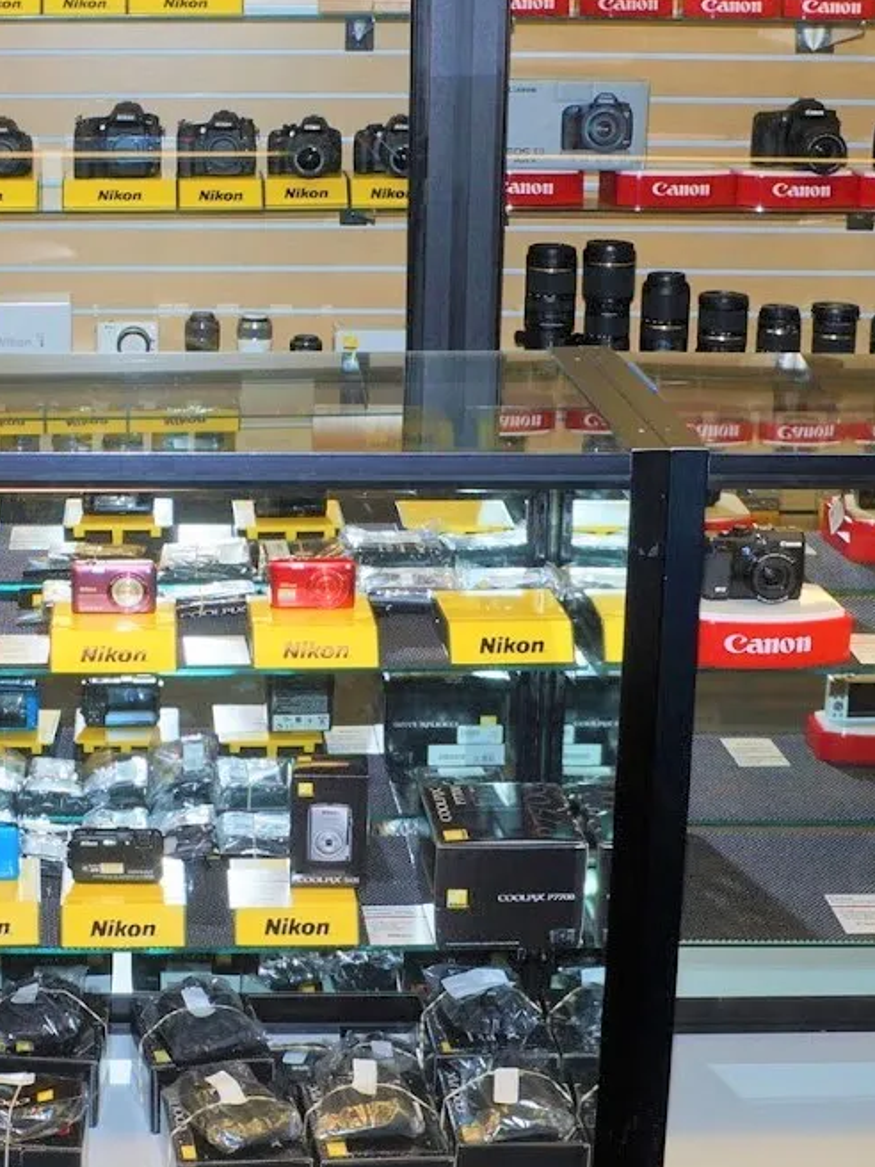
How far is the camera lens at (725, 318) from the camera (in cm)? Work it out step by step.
Opposite edges: (722, 290), (722, 353)
True size ≈ 12.0 cm
Apparent size = 353 - 290 = 63 px
Focal length ≈ 2260 px
Distance = focal length * true size / apparent size = 2260 * 12.0 / 63 = 430.5 cm
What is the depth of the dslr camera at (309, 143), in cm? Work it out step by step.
Opposite edges: (266, 147), (343, 147)
True size ≈ 15.1 cm
Apparent size = 343 - 266 = 77 px
Distance = focal length * true size / apparent size = 2260 * 15.1 / 77 = 443.2 cm
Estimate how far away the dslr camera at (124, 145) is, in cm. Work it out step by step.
Opposite edges: (73, 140), (163, 140)
True size ≈ 18.0 cm
Apparent size = 163 - 73 = 90 px
Distance = focal length * true size / apparent size = 2260 * 18.0 / 90 = 452.0 cm
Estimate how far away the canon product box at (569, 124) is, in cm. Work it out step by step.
Opposite edges: (506, 123), (648, 125)
True size ≈ 29.0 cm
Apparent size = sqrt((648 - 506)^2 + (125 - 123)^2) = 142 px
Distance = focal length * true size / apparent size = 2260 * 29.0 / 142 = 461.5 cm
